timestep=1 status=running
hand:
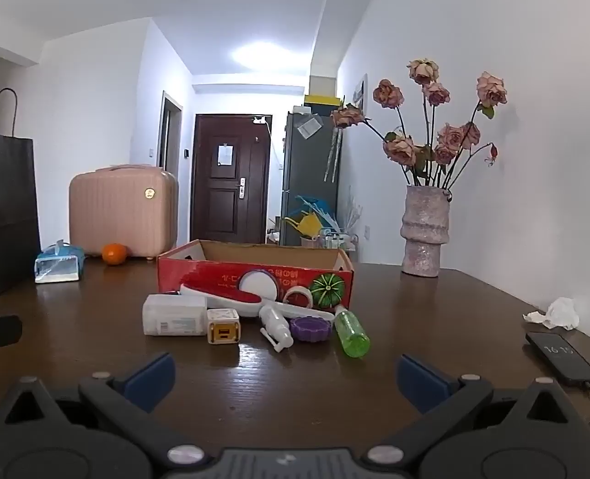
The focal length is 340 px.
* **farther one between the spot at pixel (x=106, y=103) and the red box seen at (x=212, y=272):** The spot at pixel (x=106, y=103).
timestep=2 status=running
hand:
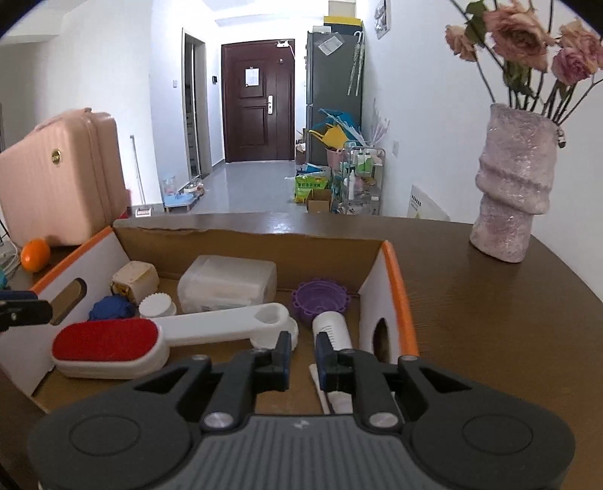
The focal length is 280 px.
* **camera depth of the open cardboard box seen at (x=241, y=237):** 27 cm.
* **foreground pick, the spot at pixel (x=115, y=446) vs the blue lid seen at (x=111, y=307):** The spot at pixel (x=115, y=446).
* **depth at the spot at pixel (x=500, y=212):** 34 cm.
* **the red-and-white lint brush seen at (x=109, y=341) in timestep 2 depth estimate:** 19 cm.
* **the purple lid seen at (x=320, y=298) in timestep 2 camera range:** 26 cm.
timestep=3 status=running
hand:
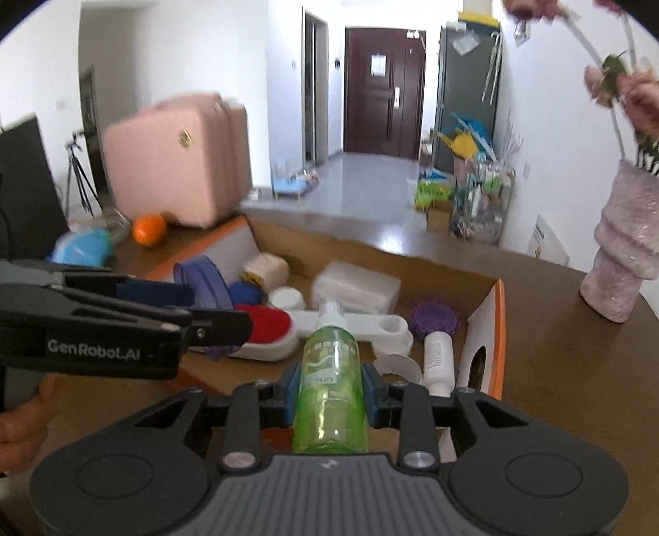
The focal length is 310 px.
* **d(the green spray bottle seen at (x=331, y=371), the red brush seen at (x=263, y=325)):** 18 cm.
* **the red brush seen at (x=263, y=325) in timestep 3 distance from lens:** 29 cm.
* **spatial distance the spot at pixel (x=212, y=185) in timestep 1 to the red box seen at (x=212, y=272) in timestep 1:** 475 cm.
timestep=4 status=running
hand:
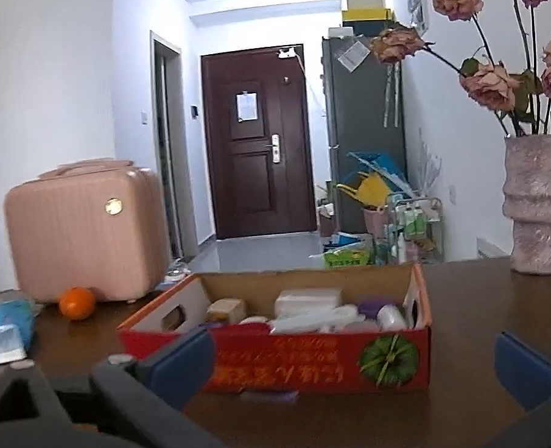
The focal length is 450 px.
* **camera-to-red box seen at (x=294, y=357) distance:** 42 cm.
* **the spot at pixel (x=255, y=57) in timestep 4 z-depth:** 488 cm.
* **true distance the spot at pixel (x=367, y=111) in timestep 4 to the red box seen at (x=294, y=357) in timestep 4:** 300 cm.
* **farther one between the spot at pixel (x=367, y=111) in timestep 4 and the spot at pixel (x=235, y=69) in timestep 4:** The spot at pixel (x=235, y=69) in timestep 4.
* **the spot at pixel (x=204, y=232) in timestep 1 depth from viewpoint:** 514 cm.
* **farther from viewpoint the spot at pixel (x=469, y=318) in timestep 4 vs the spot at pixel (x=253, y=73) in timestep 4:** The spot at pixel (x=253, y=73) in timestep 4.
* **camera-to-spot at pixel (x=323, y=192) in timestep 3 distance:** 301 cm.
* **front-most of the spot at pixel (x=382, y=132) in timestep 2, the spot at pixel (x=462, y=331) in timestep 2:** The spot at pixel (x=462, y=331) in timestep 2.
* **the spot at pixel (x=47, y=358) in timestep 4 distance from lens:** 57 cm.
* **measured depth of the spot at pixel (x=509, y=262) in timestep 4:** 76 cm.
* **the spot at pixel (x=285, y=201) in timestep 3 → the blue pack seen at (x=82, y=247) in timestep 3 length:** 254 cm.
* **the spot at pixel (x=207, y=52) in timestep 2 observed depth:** 291 cm.
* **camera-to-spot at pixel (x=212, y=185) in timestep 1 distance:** 506 cm.
